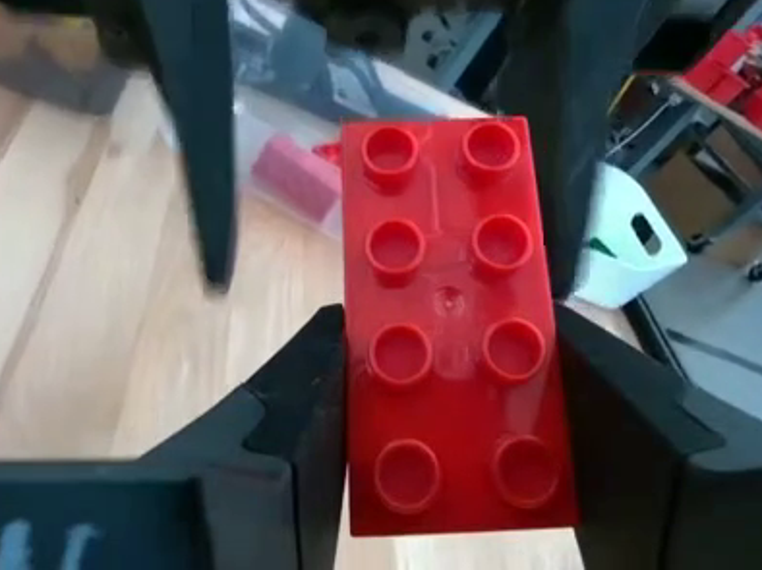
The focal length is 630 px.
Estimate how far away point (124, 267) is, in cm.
32.5
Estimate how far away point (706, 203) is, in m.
3.35
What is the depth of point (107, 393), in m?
0.27
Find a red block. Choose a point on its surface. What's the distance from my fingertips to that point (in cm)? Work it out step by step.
Where the fingertips would meet: at (437, 334), depth ≈ 10.9 cm
Red block: at (457, 408), depth ≈ 8.8 cm
Ahead = object depth − fingertip depth = 8.8 − 10.9 = -2.1 cm
Right of the fingertips ≈ 0.1 cm
Down from the fingertips ≈ 0.7 cm
Total distance = √(ahead² + right² + down²) = √((-2.1)² + 0.1² + 0.7²) = 2.2 cm
